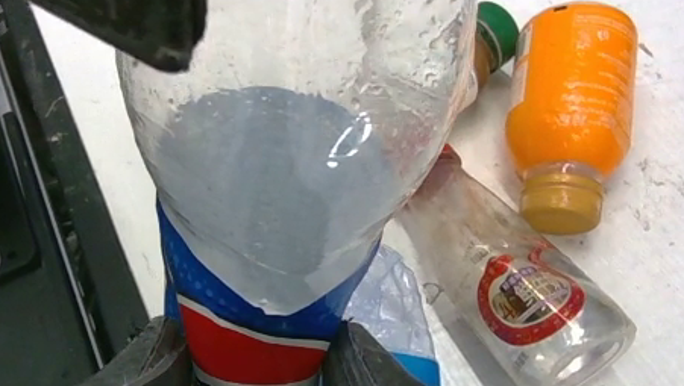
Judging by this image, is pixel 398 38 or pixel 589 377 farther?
pixel 589 377

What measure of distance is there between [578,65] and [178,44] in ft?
1.062

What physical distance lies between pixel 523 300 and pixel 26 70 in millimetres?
396

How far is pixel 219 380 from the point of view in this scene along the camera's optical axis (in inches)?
4.70

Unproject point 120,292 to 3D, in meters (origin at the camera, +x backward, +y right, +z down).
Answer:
(-0.373, -0.130, 0.059)

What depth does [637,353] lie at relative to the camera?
333 mm

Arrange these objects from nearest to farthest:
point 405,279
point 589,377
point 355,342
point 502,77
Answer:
point 355,342 → point 589,377 → point 405,279 → point 502,77

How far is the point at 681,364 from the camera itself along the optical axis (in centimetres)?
32.9

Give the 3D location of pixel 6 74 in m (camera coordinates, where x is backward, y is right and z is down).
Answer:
(-0.482, -0.254, -0.090)

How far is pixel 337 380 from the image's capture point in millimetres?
116

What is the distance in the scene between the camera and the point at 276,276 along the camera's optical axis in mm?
102

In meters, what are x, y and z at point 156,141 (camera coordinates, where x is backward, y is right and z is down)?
(-0.098, -0.028, -0.008)

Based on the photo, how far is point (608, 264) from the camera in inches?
14.22

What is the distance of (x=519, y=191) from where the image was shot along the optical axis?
0.389m

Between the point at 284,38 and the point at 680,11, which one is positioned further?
the point at 680,11

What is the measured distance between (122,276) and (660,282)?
295 mm

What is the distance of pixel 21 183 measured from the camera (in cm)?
41.8

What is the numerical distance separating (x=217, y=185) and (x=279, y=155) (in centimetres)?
1.1

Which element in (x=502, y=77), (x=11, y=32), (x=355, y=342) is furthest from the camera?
(x=11, y=32)

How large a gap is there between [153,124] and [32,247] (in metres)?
0.332

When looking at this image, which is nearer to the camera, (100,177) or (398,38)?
(398,38)

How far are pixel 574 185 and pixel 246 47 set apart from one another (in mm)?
282

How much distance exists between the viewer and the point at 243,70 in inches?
3.59
